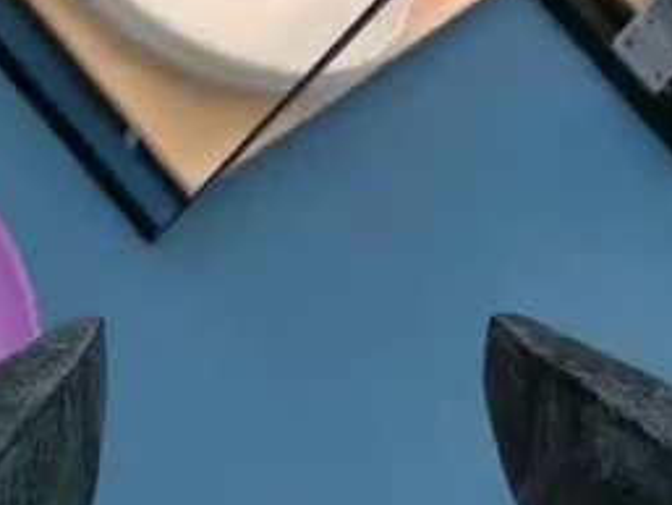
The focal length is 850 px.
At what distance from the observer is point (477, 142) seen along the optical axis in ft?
1.767

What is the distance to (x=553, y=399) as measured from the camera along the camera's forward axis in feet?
0.311

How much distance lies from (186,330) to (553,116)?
337mm

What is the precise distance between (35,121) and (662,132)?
0.482 metres

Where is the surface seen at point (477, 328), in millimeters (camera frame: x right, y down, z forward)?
(73, 40, 466)

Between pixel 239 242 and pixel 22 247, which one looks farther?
pixel 239 242

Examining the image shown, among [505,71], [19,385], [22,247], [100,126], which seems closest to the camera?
[19,385]

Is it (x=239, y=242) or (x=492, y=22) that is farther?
(x=492, y=22)

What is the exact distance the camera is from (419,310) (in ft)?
1.474

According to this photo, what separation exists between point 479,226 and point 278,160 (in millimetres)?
134

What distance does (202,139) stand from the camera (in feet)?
1.159

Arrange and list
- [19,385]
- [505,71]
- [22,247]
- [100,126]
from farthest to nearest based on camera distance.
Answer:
[505,71] → [100,126] → [22,247] → [19,385]

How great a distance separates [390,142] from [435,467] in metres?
0.184

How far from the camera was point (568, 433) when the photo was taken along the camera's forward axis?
92 mm

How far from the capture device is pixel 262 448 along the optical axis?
36.3 cm

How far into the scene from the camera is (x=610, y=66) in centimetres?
65.7

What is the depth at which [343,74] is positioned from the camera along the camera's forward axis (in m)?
0.365

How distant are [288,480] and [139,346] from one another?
0.085 m

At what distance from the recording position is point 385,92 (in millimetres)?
511

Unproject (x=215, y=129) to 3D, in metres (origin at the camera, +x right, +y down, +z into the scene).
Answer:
(-0.052, -0.053, 0.358)

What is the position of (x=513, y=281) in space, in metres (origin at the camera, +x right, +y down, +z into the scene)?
(0.099, 0.016, 0.500)

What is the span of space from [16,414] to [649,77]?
65.2cm
